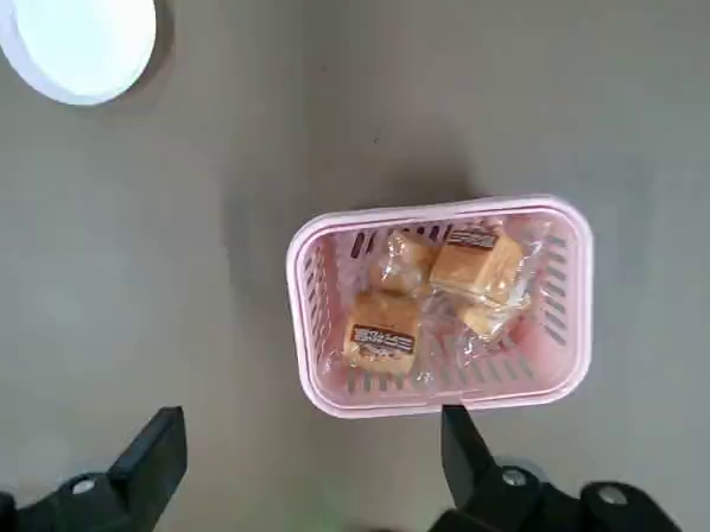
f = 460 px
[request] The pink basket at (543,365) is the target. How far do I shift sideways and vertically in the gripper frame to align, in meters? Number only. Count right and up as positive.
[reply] [0.215, -0.102]
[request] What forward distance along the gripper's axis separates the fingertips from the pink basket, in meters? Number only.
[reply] 0.309
